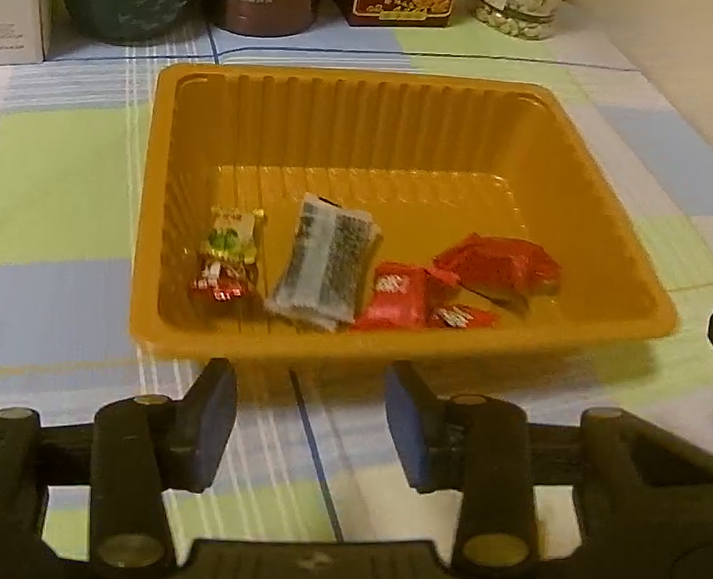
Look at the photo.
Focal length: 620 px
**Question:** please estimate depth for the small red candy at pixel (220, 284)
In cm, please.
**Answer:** Estimated at 30.9 centimetres.

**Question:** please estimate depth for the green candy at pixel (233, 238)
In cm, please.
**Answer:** Estimated at 35.0 centimetres.

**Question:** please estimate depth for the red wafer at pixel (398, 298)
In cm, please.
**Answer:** Estimated at 32.7 centimetres.

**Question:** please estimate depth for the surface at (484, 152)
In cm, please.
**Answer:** Estimated at 43.5 centimetres.

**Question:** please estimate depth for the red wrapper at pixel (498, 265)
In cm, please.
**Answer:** Estimated at 35.0 centimetres.

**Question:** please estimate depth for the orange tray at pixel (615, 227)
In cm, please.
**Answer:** Estimated at 34.5 centimetres.

